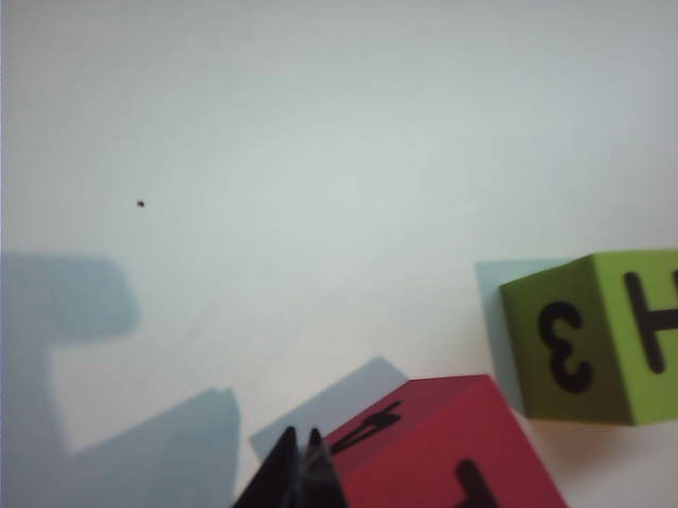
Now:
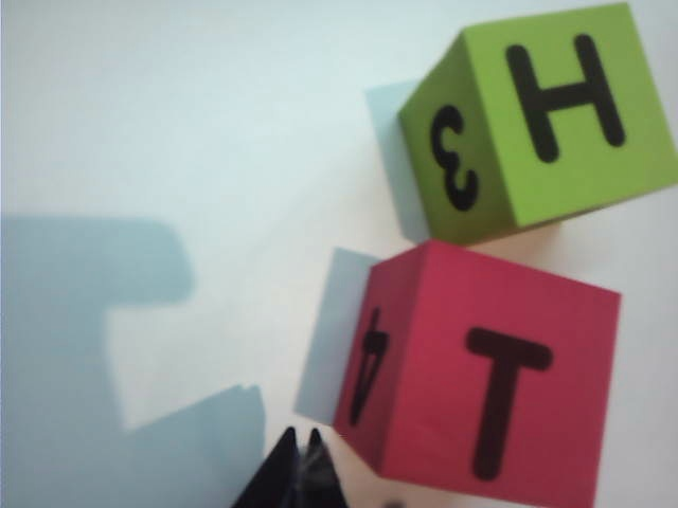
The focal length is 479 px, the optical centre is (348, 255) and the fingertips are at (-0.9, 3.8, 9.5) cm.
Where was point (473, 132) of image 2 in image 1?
[591, 333]
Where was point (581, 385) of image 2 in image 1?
out of view
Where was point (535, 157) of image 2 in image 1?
[647, 367]
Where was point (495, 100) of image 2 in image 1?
[616, 314]
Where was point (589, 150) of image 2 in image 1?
out of view
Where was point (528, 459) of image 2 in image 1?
out of view
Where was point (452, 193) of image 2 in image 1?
[559, 373]
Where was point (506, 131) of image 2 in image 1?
[625, 342]
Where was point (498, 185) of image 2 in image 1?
[616, 385]
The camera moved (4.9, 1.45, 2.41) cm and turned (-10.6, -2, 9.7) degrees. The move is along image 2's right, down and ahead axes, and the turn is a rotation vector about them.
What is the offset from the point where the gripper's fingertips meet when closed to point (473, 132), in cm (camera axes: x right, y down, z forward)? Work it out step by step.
In image 1: (591, 333)
Lens distortion: small
With the camera's turn undone = (591, 333) rotated by (10.6, 2, -9.7) degrees = (613, 201)
Parallax in x = 613 − 473 = 140 px
Pixels from centre = 613 − 348 = 265 px
Depth = (focal length × move right − pixels from centre × move ahead) ÷ parallax = (479 × 4.9 − 265 × 2.41) ÷ 140 = (2347.1 − 638.65) ÷ 140 = 1708.45 ÷ 140 = 12.2 cm
Right of the camera = (x − centre x) × depth ÷ focal length = (473 − 348) × 12.2 ÷ 479 = 3.2 cm
Down from the camera = (y − centre y) × depth ÷ focal length = (132 − 255) × 12.2 ÷ 479 = -3.1 cm
From the fingertips = (right, down, depth) − fingertips = (3.2, -3.1, 12.2) − (-0.9, 3.8, 9.5) = (4.1, -6.9, 2.7) cm
Between the fingers? no
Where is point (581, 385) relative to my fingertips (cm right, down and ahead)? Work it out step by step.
In image 1: out of view, so can't triangulate
Depth by eye ≈ 10.9 cm
Right of the camera = (x − centre x) × depth ÷ focal length = (581 − 348) × 10.9 ÷ 479 = 5.3 cm
Down from the camera = (y − centre y) × depth ÷ focal length = (385 − 255) × 10.9 ÷ 479 = 3.0 cm
From the fingertips = (right, down, depth) − fingertips = (5.3, 3.0, 10.9) − (-0.9, 3.8, 9.5) = (6.2, -0.8, 1.4) cm
Between the fingers? no
